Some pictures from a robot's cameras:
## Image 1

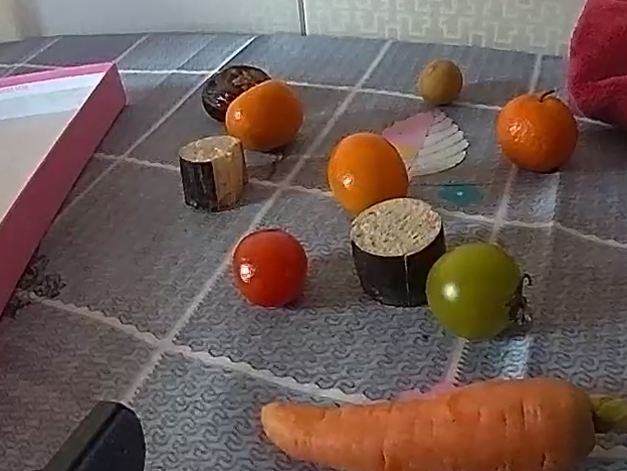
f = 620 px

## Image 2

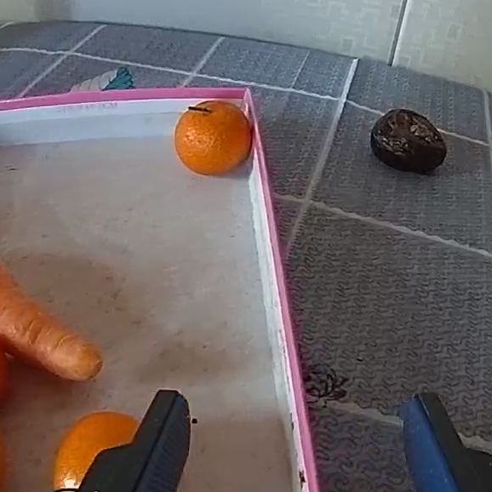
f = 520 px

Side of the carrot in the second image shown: left.
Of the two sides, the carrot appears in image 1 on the right.
